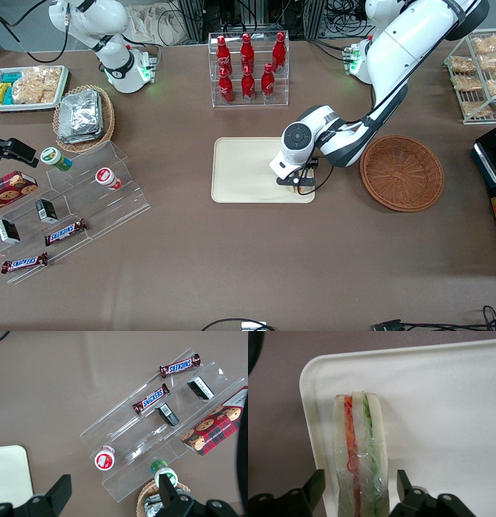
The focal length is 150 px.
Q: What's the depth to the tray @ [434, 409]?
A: approximately 0.171 meters
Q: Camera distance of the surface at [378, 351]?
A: approximately 0.156 meters
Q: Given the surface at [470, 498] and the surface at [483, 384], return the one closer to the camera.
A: the surface at [483, 384]
